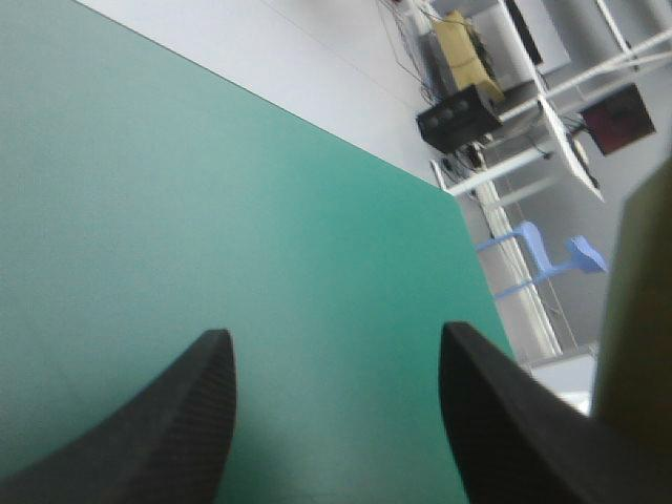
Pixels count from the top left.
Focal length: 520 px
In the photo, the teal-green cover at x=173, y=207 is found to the left of the gripper.
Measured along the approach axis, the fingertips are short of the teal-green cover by 274 millimetres.
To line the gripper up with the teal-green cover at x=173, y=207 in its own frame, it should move 119 millimetres to the left and 54 millimetres down.
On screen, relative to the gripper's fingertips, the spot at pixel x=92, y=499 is lower.
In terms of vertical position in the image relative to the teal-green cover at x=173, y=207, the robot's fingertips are further down.
